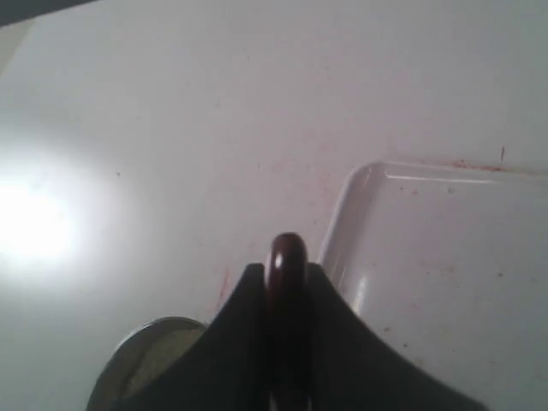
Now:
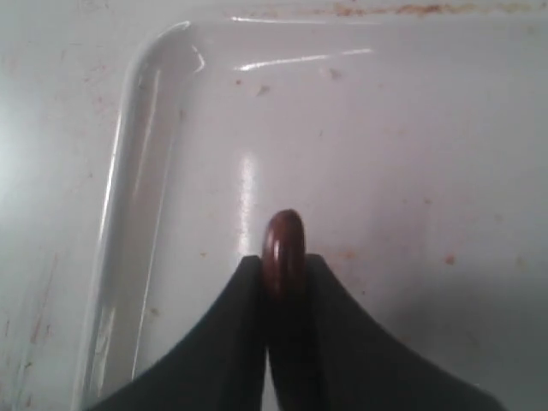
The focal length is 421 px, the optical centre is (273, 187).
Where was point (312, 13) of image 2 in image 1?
[441, 164]
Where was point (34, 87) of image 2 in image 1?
[289, 180]
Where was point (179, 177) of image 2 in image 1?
[365, 228]
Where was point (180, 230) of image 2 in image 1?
[363, 252]
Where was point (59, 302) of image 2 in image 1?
hidden
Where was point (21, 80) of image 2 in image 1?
[282, 176]
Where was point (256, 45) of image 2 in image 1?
[412, 174]
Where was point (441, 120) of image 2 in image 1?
[499, 215]
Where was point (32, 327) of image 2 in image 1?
hidden
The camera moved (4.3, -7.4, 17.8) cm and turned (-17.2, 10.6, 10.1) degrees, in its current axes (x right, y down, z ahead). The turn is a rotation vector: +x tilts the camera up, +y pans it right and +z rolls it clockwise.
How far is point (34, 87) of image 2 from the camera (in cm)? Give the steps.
In image 1: (289, 180)
Lens distortion: small
With the camera's turn undone = (289, 180) rotated by (17.2, -10.6, -10.1) degrees = (196, 53)
Disparity in x = 196 - 34 = 162 px
Pixels from centre = 196 - 273 = -77 px
Depth = (focal length * move right - pixels from centre * move ahead) / disparity = (421 * 4.3 - (-77) * 17.8) / 162 = (1810.3 - (-1370.6)) / 162 = 3180.9 / 162 = 19.6 cm
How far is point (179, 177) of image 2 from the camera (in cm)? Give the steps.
In image 1: (365, 228)
Lens distortion: small
With the camera's turn undone = (365, 228) rotated by (17.2, -10.6, -10.1) degrees = (281, 91)
Disparity in x = 281 - 179 = 102 px
Pixels from centre = 281 - 273 = 8 px
Depth = (focal length * move right - pixels from centre * move ahead) / disparity = (421 * 4.3 - 8 * 17.8) / 102 = (1810.3 - 142.4) / 102 = 1667.9 / 102 = 16.4 cm
